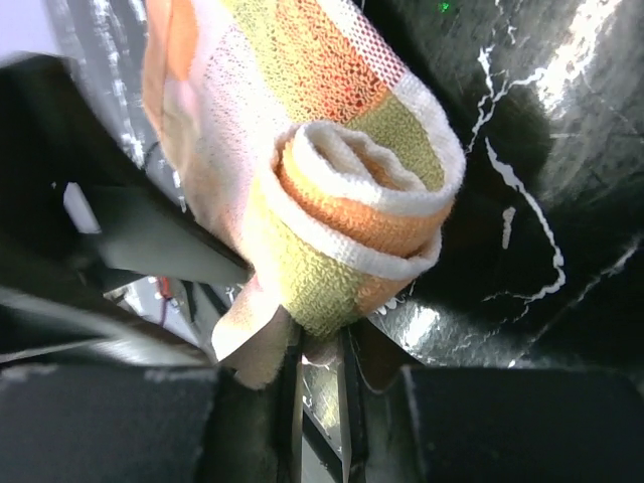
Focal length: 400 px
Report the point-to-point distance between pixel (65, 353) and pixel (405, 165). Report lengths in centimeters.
Approx. 14.6 centimetres.
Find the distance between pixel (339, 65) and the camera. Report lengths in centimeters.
Approx. 10.3 centimetres.
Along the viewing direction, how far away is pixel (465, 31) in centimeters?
Approx. 8.6 centimetres.
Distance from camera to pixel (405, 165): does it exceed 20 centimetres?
No.
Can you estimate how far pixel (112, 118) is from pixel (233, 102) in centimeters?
Approx. 32.4 centimetres.
